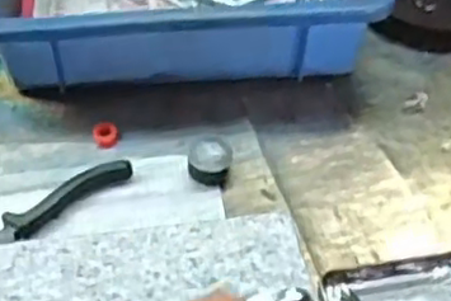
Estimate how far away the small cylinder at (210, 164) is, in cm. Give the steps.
Edge pixels: (210, 136), (210, 186)
Real span ≈ 3.4 cm
Span in the image = 186 - 136 = 50 px
Focal length ≈ 820 px
Distance = focal length × real span / span in the image = 820 × 3.4 / 50 = 55.8 cm
